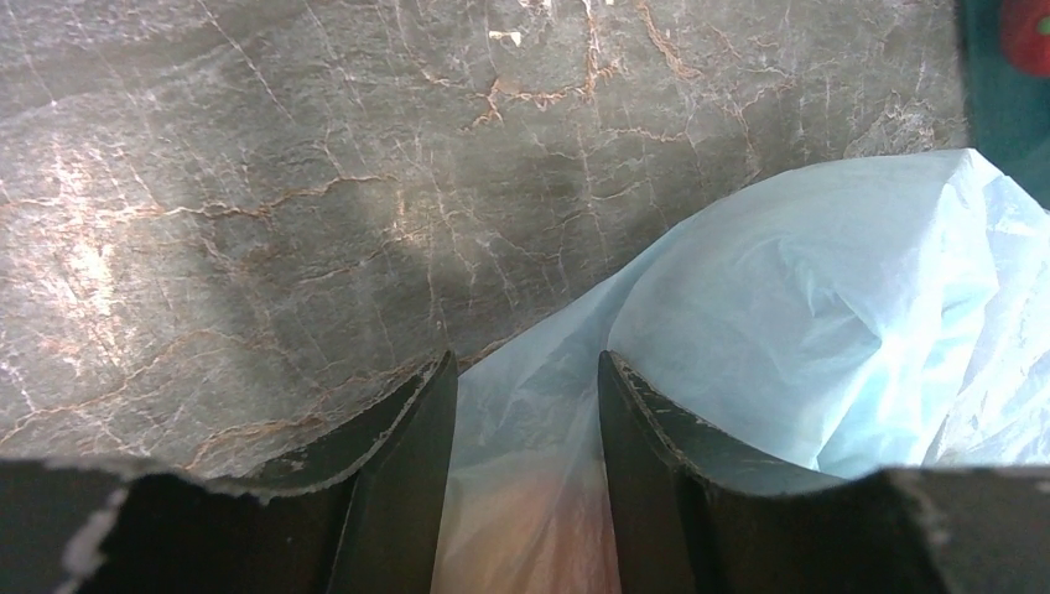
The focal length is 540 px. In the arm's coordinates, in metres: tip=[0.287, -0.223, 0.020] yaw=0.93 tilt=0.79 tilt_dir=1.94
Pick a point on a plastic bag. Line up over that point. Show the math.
Plastic bag: at (828, 312)
Going straight down, the gripper lands at: (510, 354)
Error right in the image ≈ 0.055 m
Error up in the image ≈ 0.020 m
Image right, in the arm's axes = (cos(yaw), sin(yaw)) = (cos(0.93), sin(0.93)) = (0.598, 0.802)
Image up, in the arm's axes = (-sin(yaw), cos(yaw)) = (-0.802, 0.598)
Move = error right × image right + error up × image up = 0.055 × (0.598, 0.802) + 0.020 × (-0.802, 0.598) = (0.017, 0.056) m
New position = tip + move = (0.287, -0.223) + (0.017, 0.056) = (0.304, -0.167) m
Length of the move = √(0.017² + 0.056²) = 0.059 m
Lined up to begin with (within 0.02 m)? 0.059 ≥ 0.02, so no
